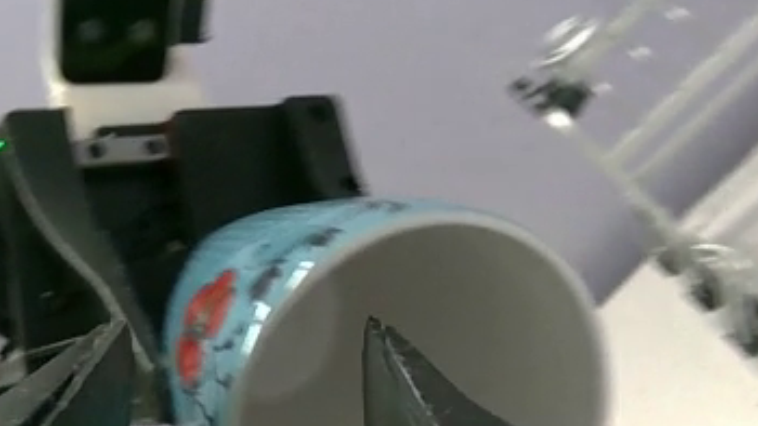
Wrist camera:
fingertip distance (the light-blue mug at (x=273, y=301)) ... 10 millimeters
